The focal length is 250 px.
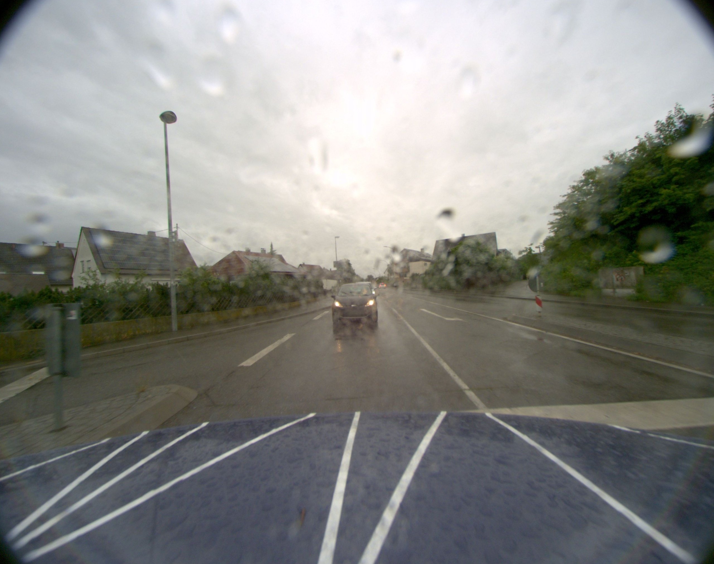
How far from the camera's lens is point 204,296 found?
10889mm

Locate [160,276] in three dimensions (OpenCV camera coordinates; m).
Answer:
(-21.79, -0.64, 28.33)

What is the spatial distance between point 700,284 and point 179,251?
140ft

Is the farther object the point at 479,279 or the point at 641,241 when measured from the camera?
the point at 479,279

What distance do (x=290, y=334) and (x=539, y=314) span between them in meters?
8.08

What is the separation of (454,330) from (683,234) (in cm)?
1448

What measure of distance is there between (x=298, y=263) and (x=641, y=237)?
7341cm

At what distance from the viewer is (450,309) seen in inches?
523

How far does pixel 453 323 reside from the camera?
905cm

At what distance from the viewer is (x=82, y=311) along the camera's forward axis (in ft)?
26.6

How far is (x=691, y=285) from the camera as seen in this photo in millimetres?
10303

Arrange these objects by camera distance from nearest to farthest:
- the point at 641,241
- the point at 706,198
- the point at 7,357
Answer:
the point at 7,357 → the point at 706,198 → the point at 641,241

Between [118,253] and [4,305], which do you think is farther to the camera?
[118,253]

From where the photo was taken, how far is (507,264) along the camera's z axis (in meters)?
27.5

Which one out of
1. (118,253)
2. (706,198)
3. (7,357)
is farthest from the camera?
(118,253)

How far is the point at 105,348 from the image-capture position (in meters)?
8.16

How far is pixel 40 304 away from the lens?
7.52 metres

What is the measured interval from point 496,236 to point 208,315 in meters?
44.6

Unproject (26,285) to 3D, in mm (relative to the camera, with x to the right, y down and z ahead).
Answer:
(-32521, 318, 25235)

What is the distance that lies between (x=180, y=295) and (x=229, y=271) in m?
14.7

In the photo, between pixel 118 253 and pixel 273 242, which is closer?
pixel 118 253

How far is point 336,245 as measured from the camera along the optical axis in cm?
3530

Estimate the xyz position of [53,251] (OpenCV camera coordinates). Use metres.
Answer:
(-44.20, -4.35, 37.39)
